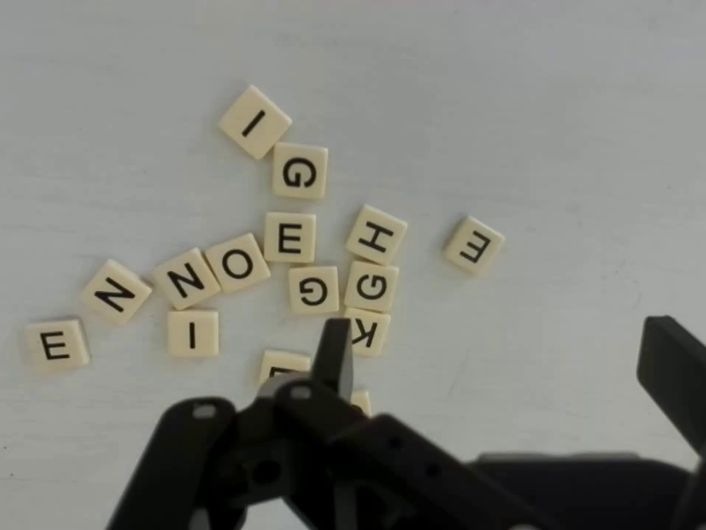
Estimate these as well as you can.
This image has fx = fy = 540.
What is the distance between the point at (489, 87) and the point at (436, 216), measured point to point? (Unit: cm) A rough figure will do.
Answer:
5 cm
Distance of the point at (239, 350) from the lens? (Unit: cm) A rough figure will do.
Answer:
22 cm
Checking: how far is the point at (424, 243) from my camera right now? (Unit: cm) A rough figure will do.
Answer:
21 cm
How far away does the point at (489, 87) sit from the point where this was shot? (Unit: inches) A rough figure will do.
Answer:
8 in
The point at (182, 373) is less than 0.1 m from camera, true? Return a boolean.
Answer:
False
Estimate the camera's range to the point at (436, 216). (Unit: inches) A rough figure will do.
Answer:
8 in
